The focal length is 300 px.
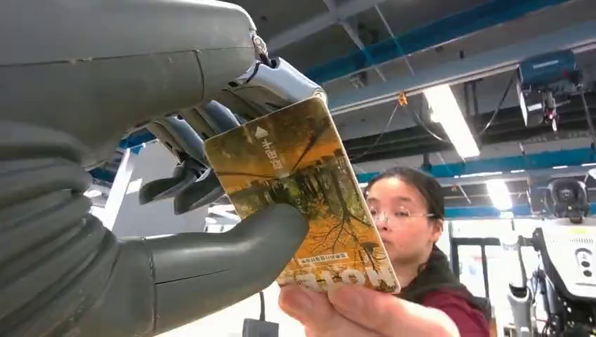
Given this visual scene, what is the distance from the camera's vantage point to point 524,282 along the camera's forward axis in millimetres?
1543

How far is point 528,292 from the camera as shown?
5.005 feet
